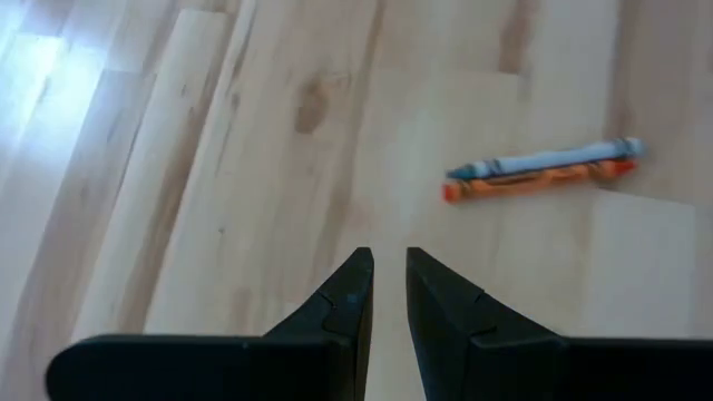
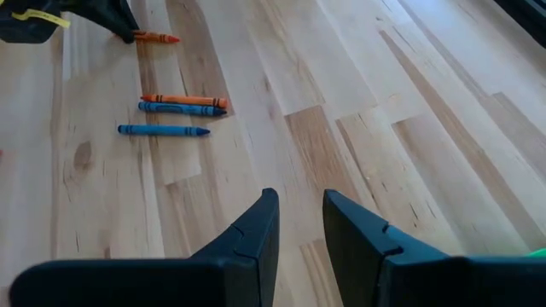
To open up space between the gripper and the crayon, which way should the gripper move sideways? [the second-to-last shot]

Left

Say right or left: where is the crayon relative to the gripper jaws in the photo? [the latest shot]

Left

